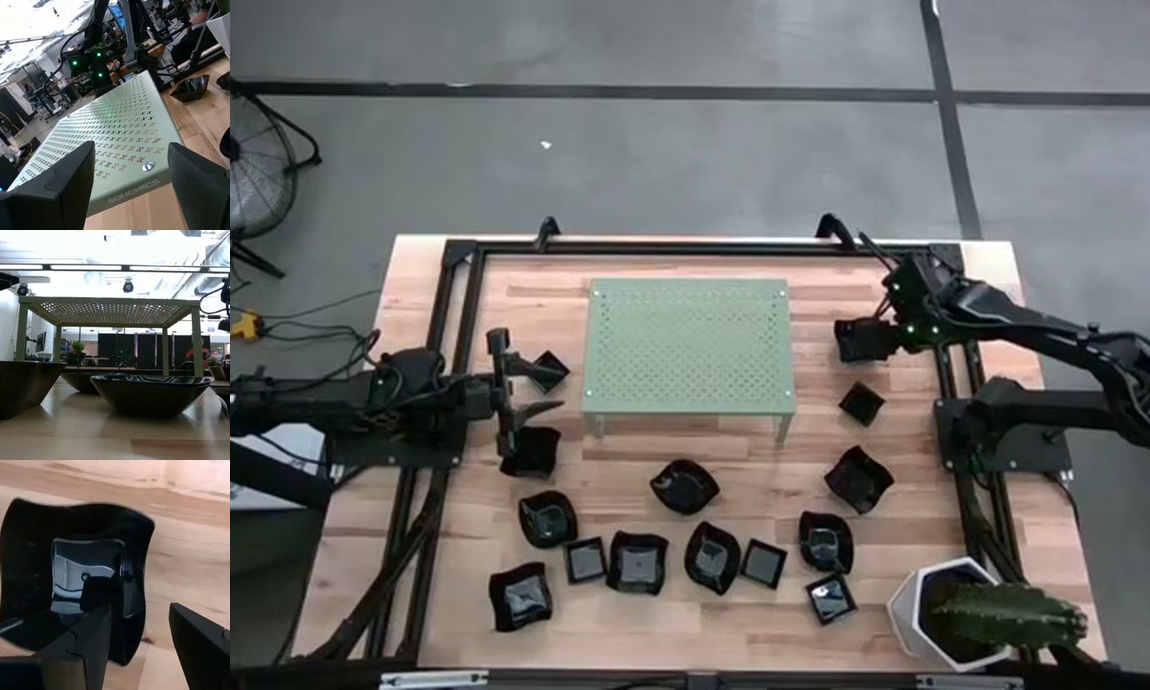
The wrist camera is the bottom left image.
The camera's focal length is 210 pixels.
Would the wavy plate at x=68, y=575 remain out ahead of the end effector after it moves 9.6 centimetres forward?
No.
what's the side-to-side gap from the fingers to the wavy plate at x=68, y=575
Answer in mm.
Left 51 millimetres.
